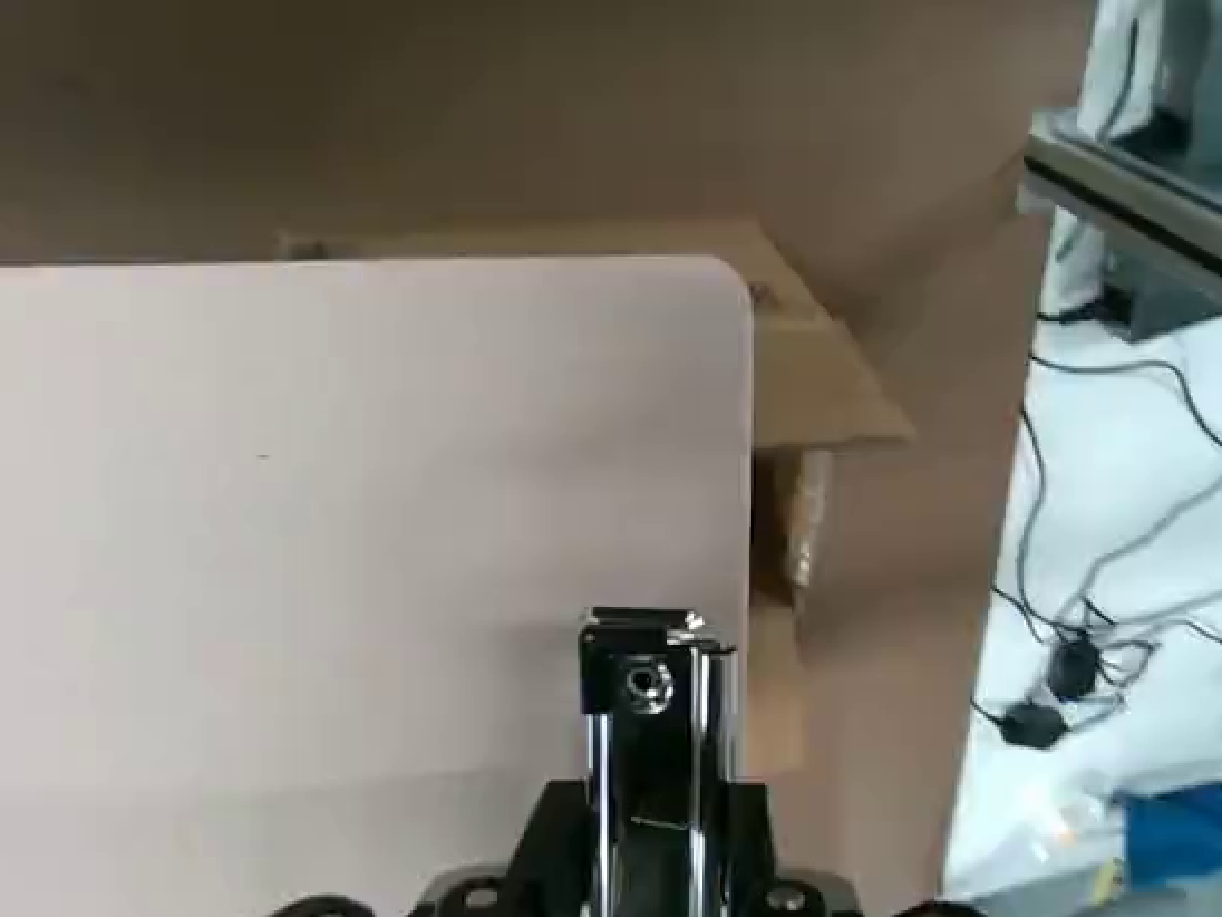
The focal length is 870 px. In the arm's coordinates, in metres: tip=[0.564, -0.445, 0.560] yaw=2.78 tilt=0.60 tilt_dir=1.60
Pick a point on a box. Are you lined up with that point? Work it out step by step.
Box: at (819, 400)
Where the gripper would land if lowered vertically: (660, 828)
Gap right in the picture ≈ 0.135 m
Gap up in the picture ≈ -0.082 m (measured parallel to the ground, though from here the point appears above the landing spot)
Picture right, in the arm's axes = (cos(yaw), sin(yaw)) = (cos(2.78), sin(2.78)) = (-0.935, 0.354)
Picture up, in the arm's axes = (-sin(yaw), cos(yaw)) = (-0.354, -0.935)
Move = gap right * picture right + gap up * picture up = 0.135 * (-0.935, 0.354) + (-0.082) * (-0.354, -0.935) = (-0.097, 0.124) m
New position = tip + move = (0.564, -0.445) + (-0.097, 0.124) = (0.467, -0.321) m
Distance to move = sqrt((-0.097)^2 + 0.124^2) = 0.157 m
Lined up (within 0.02 m)? 0.157 >= 0.02, so no
